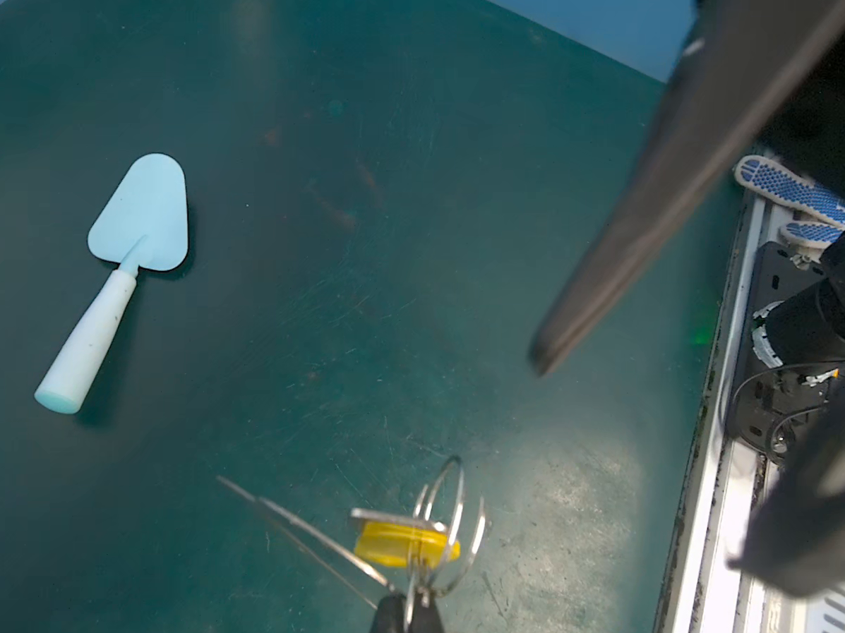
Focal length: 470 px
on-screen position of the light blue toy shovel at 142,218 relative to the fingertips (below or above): Above.
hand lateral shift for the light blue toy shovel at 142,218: Left 19.4 centimeters.
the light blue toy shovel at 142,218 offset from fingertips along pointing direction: 31.3 centimeters.
